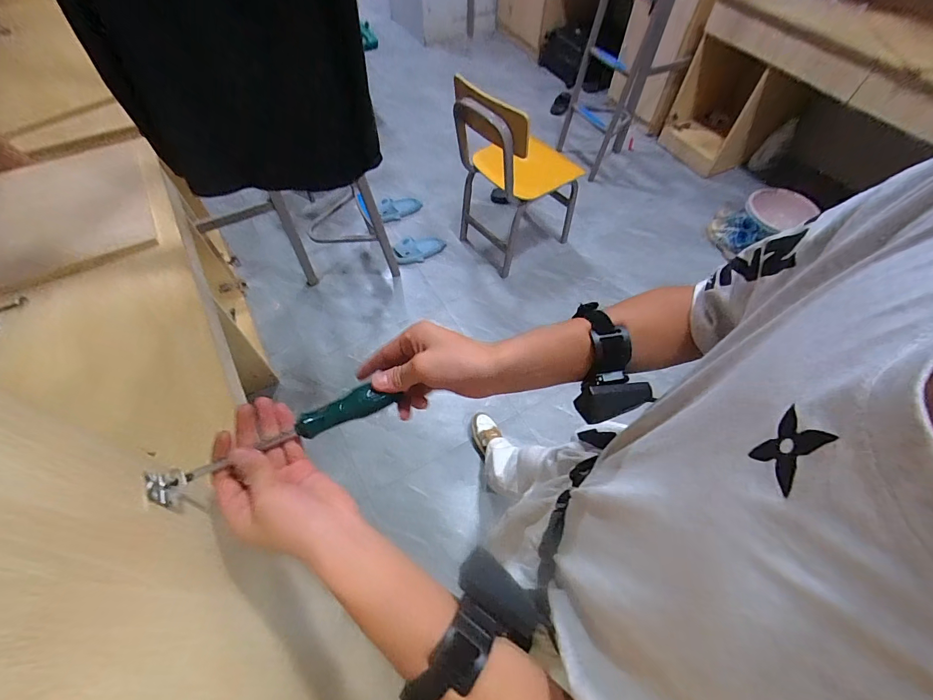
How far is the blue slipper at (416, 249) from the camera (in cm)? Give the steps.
Edges: (394, 253), (446, 245)
Actual size parallel to the image plane ≈ 24.6 cm
Apparent size = √((446 − 394)² + (253 − 245)²) = 53 px
Focal length ≈ 400 px
Depth = focal length × actual size ÷ apparent size = 400 × 24.6 ÷ 53 = 185.7 cm
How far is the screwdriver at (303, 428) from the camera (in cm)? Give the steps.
Edges: (174, 487), (380, 392)
Actual size parallel to the image plane ≈ 20.1 cm
Apparent size = √((380 − 174)² + (487 − 392)²) = 227 px
Depth = focal length × actual size ÷ apparent size = 400 × 20.1 ÷ 227 = 35.4 cm
